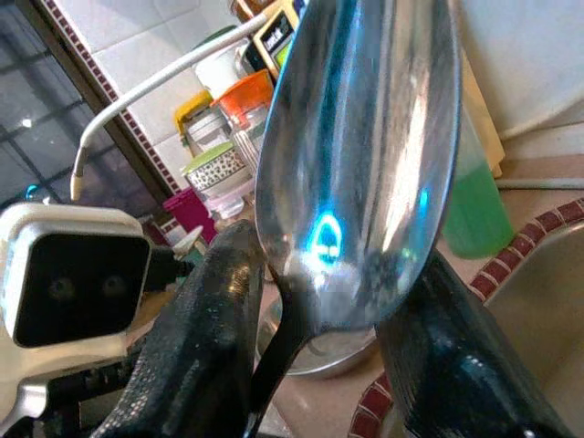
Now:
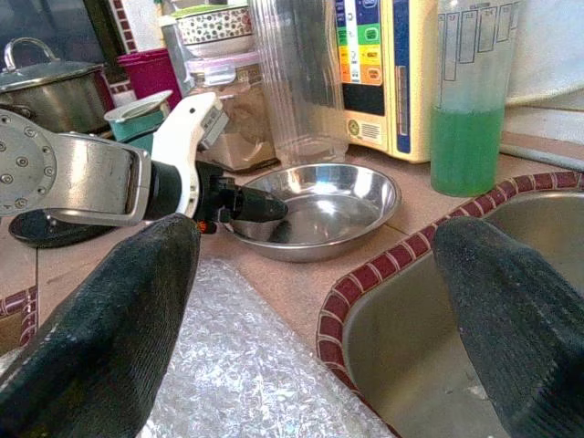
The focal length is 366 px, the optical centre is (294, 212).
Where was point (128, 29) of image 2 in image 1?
[169, 175]
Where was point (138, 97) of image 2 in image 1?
[186, 230]
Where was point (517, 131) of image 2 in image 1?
[536, 156]
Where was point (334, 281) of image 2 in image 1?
[360, 395]
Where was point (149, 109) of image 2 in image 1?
[185, 252]
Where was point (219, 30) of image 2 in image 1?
[219, 173]
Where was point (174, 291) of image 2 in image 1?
on the gripper
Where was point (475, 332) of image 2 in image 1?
on the gripper
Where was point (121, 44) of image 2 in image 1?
[167, 188]
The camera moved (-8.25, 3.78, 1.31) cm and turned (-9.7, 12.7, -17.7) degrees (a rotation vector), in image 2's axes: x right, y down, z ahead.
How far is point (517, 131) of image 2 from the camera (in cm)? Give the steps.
Match in image 1: (536, 156)
Lens distortion: small
Without the rotation = (536, 156) rotated by (9.7, -12.7, 17.7) degrees = (451, 160)
Shift in x = 451 − 517 = -66 px
Pixels from centre = 451 − 294 = 157 px
Depth = (focal length × move right − pixels from centre × move ahead) / shift = (366 × (-8.25) − 157 × 1.31) / (-66) = (-3019.5 − 205.67) / (-66) = -3225.17 / (-66) = 48.9 cm
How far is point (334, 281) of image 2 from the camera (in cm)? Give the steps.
Match in image 1: (360, 395)
Lens distortion: small
Without the rotation = (360, 395) rotated by (9.7, -12.7, 17.7) degrees = (232, 322)
Shift in x = 232 − 334 = -102 px
Pixels from centre = 232 − 294 = -62 px
Depth = (focal length × move right − pixels from centre × move ahead) / shift = (366 × (-8.25) − (-62) × 1.31) / (-102) = (-3019.5 − (-81.22)) / (-102) = -2938.28 / (-102) = 28.8 cm
